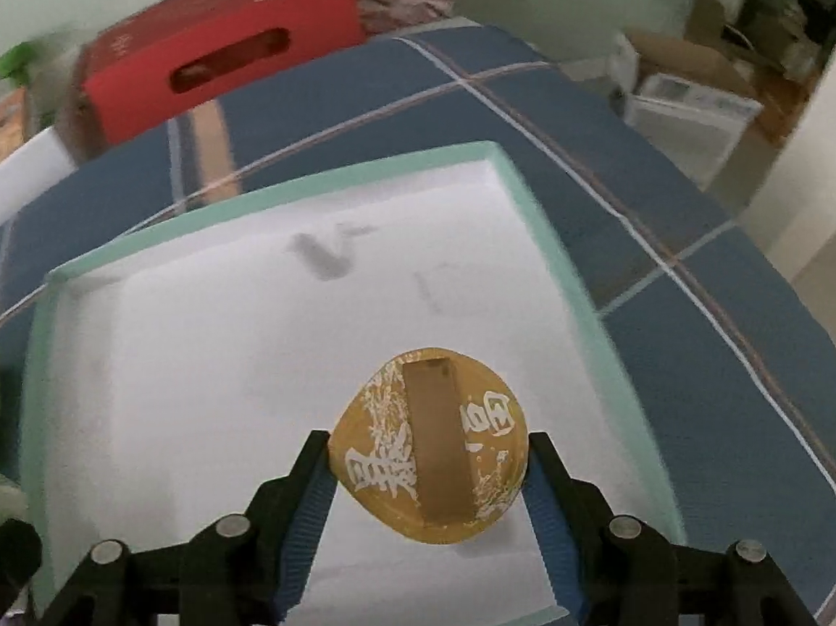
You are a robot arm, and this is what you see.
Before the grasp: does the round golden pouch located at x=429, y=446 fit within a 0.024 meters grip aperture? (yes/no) No
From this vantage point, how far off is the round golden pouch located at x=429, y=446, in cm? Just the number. 10.8
